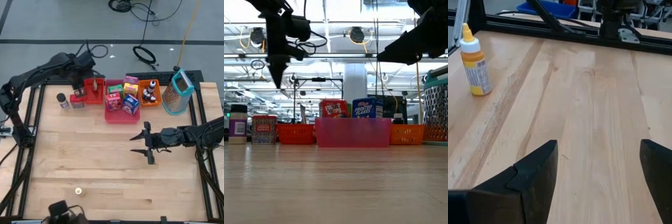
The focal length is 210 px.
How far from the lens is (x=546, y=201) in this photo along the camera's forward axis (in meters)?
0.085

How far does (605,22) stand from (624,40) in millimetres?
70

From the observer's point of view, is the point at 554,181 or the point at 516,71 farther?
the point at 516,71

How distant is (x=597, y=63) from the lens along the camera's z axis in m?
0.499

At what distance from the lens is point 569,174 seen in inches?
10.65

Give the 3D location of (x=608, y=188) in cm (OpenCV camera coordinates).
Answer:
(6.2, 9.7, 25.7)

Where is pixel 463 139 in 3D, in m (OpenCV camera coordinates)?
(-0.136, 0.039, 0.309)

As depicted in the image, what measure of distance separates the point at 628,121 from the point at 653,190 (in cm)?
27.4

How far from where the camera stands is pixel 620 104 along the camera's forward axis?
384 mm

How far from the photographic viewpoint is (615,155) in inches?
11.65

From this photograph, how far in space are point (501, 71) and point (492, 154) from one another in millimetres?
212

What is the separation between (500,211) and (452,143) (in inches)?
11.37

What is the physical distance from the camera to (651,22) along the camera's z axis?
6.368 ft

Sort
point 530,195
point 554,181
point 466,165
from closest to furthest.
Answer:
point 530,195
point 554,181
point 466,165

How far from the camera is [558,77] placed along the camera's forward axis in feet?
1.447

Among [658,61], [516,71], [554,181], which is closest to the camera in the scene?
[554,181]

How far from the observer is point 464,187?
0.254 metres

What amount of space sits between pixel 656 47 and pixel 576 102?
328 millimetres

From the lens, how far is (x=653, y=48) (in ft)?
1.815

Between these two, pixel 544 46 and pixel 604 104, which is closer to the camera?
pixel 604 104

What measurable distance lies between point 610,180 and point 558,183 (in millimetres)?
68

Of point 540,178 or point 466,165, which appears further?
point 466,165

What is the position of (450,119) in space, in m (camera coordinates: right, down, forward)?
(-0.168, 0.012, 0.336)
